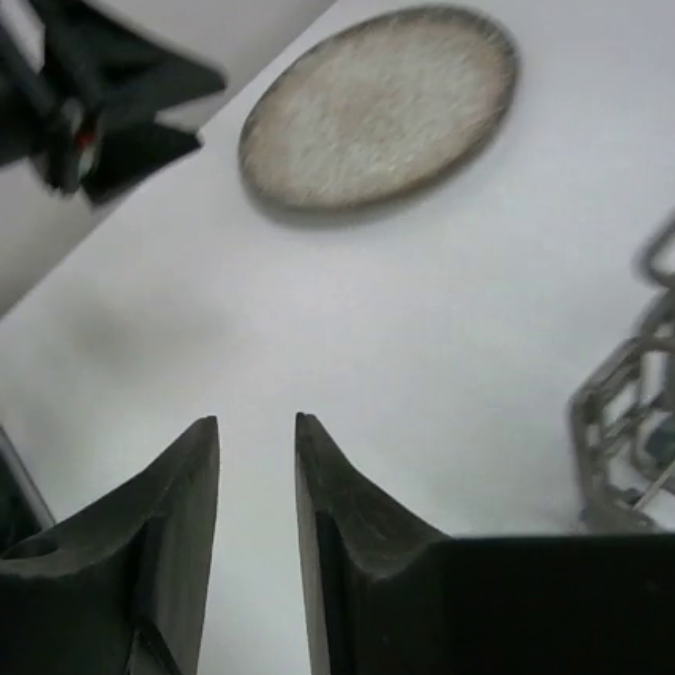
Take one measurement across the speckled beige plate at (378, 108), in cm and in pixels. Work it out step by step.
Actual size ≈ 27.1 cm
Edge pixels: (242, 172), (514, 48)
Size in pixels = √((514 - 242)² + (172 - 48)²) = 299 px
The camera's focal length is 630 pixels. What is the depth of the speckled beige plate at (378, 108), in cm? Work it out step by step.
Depth = focal length × actual size / size in pixels = 630 × 27.1 / 299 = 57.1 cm
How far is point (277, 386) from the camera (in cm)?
48.4
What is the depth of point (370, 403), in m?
0.442
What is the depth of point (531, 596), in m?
0.031
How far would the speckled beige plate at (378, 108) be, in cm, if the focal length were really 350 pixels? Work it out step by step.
Depth = focal length × actual size / size in pixels = 350 × 27.1 / 299 = 31.7 cm
